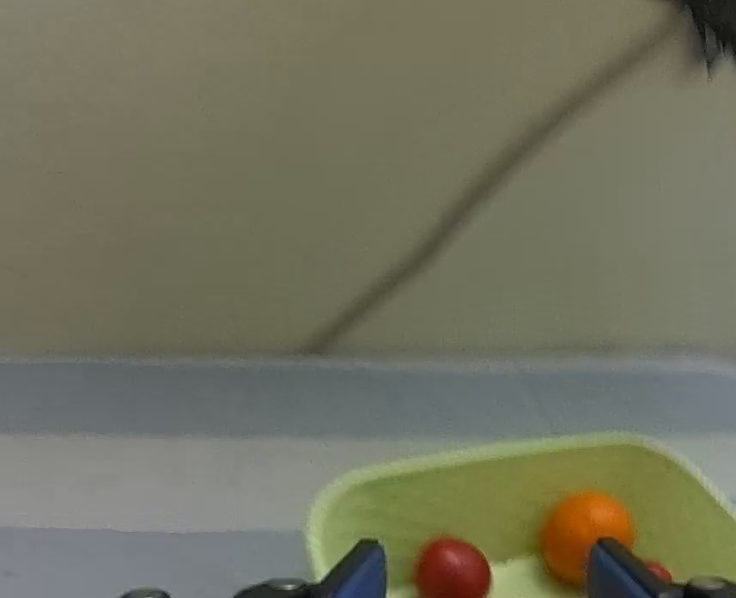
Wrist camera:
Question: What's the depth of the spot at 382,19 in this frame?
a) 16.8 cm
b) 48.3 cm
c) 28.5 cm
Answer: c

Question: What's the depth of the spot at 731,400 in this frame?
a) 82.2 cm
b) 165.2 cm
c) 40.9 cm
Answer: c

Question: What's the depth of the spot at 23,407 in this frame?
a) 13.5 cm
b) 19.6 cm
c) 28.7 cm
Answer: c

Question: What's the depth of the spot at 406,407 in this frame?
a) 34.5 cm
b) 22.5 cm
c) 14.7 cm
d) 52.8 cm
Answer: a

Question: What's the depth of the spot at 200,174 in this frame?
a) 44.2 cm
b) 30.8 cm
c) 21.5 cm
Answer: b

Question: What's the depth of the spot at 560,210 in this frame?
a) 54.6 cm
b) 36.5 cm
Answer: b

